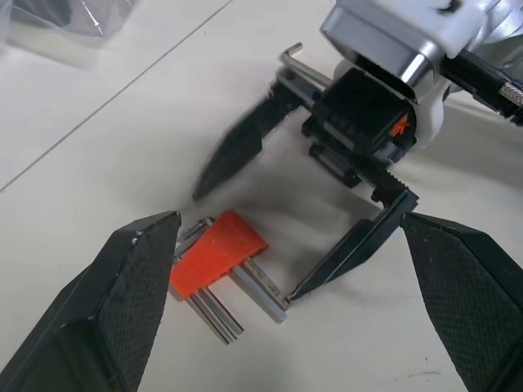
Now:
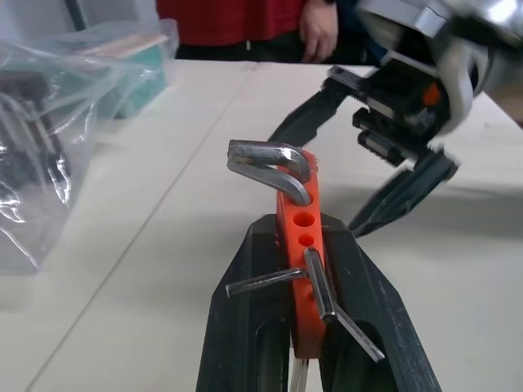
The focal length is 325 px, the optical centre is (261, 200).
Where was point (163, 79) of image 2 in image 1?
out of view
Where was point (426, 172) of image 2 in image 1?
moved
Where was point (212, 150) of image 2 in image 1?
out of view
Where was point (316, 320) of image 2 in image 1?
on the gripper
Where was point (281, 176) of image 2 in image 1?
moved
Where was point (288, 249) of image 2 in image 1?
on the gripper
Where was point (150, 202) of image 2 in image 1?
[202, 18]
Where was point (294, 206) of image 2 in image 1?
moved
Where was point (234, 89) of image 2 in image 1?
out of view
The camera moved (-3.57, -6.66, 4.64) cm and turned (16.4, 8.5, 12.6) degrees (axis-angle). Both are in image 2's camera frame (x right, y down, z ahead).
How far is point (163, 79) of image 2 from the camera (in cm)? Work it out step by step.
Same point in image 1: out of view, so can't triangulate
Depth by eye: about 51.4 cm
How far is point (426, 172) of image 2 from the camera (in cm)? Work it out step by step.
Same point in image 1: it moved, so can't triangulate
Depth by eye: about 16.8 cm
